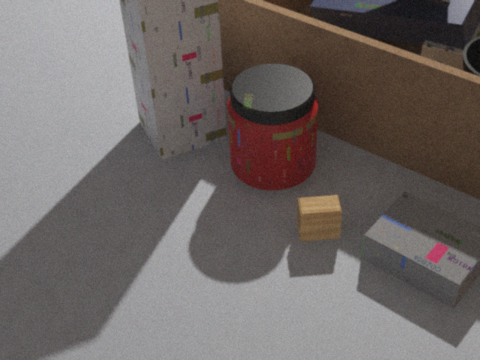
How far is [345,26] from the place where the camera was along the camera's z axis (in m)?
0.860

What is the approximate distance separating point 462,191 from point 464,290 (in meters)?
0.123

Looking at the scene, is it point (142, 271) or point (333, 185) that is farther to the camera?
point (333, 185)

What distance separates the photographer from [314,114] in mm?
662

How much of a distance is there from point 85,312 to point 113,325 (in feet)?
0.092

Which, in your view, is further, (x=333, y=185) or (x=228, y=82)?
(x=228, y=82)

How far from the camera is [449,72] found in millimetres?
624

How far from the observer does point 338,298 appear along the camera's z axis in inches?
23.86

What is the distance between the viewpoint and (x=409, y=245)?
1.986 feet

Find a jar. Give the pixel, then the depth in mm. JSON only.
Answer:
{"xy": [272, 127], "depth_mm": 646}

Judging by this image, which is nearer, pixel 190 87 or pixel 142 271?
pixel 142 271

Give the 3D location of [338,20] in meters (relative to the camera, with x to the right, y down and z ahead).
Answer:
(0.113, -0.183, 0.858)

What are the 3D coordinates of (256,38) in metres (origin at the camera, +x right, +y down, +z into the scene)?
(0.017, -0.140, 0.742)

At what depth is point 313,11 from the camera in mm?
868

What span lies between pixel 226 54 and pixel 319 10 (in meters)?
0.146

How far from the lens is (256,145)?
65.8 cm

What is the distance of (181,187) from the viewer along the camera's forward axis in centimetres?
70.9

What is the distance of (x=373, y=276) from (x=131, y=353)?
0.207 m
